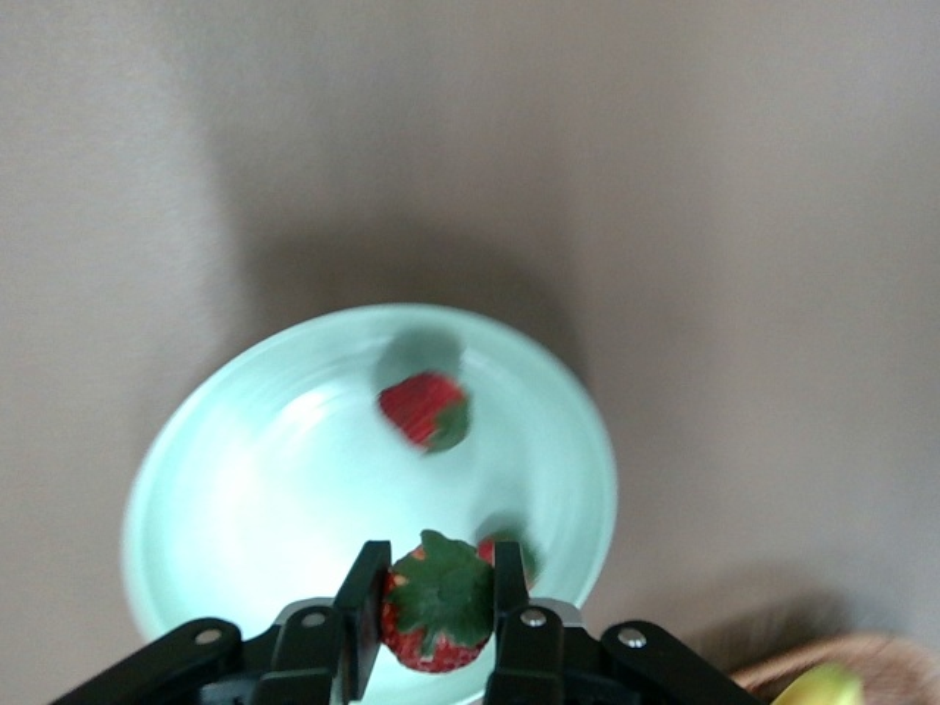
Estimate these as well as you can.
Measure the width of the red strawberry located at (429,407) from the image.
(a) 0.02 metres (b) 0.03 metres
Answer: b
